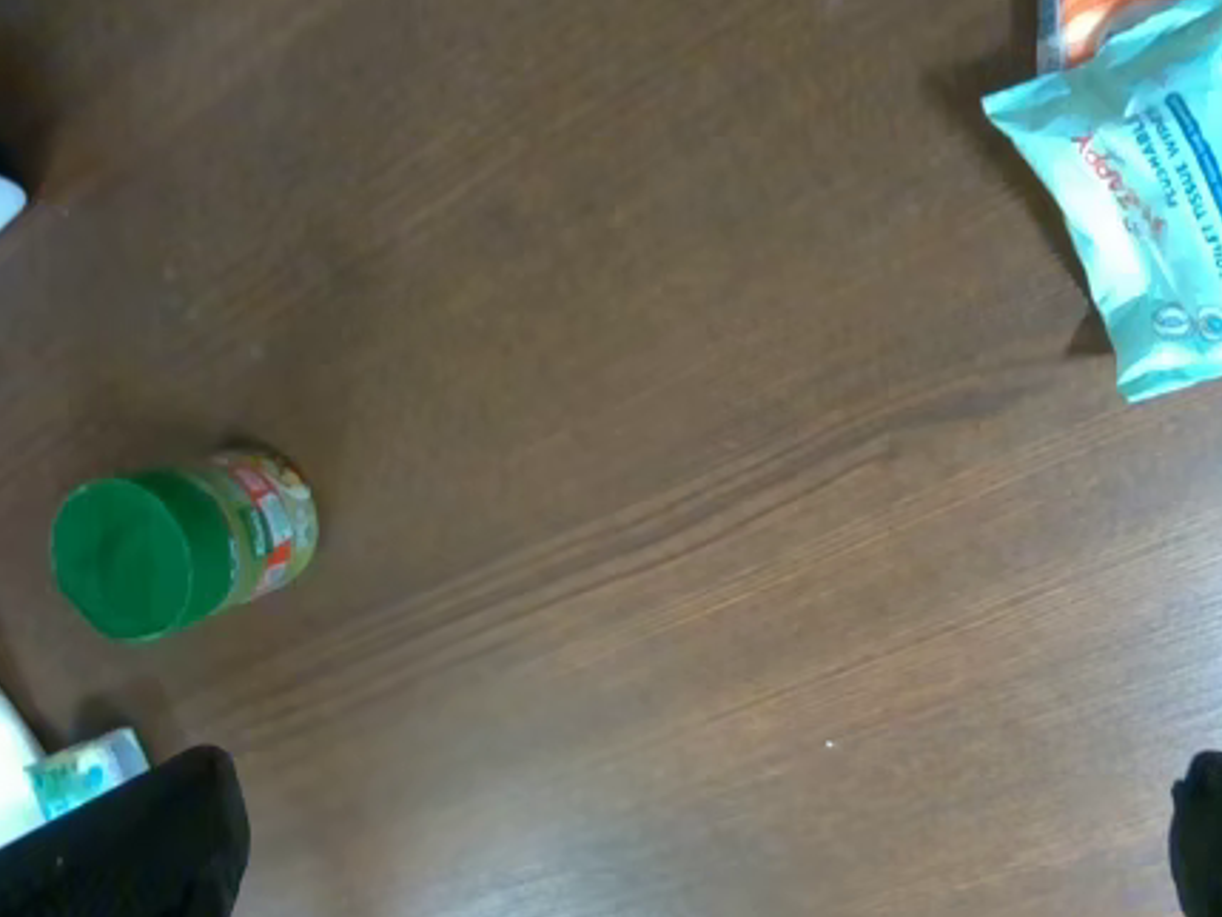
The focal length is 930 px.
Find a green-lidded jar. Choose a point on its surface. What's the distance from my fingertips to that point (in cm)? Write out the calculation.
Where the fingertips would meet: pixel (696, 804), depth ≈ 9.5 cm
Green-lidded jar: pixel (183, 539), depth ≈ 34.6 cm
Forward = object depth - fingertip depth = 34.6 - 9.5 = 25.1 cm
Right of the fingertips ≈ -19.4 cm
Down from the fingertips ≈ -0.6 cm
Distance = √(forward² + right² + down²) = √(25.1² + (-19.4)² + (-0.6)²) = 31.7 cm
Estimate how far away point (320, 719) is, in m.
0.45
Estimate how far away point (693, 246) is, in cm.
36.9
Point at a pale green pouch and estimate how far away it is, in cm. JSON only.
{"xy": [1140, 129], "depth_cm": 28.6}
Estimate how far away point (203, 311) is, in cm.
42.2
